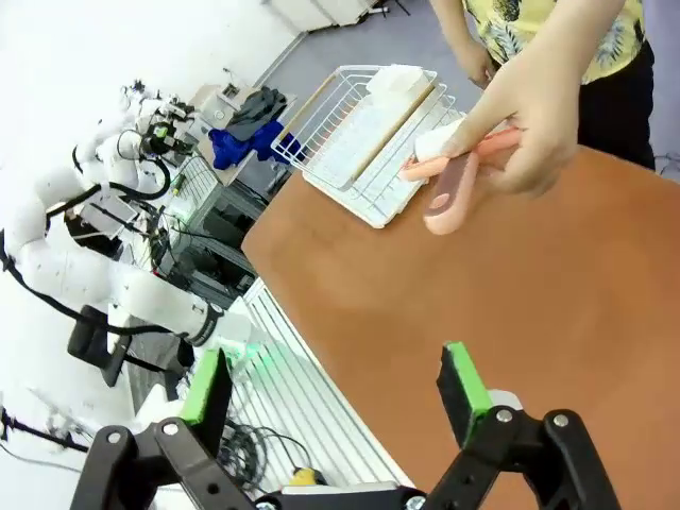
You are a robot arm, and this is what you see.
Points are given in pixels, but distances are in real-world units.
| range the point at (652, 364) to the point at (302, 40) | 595 centimetres. |
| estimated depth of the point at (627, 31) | 45 centimetres. |
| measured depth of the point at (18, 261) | 63 centimetres. |
